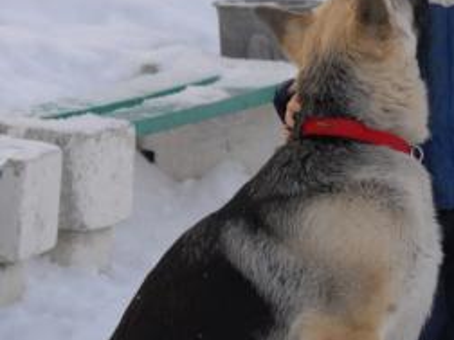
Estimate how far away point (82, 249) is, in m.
12.61
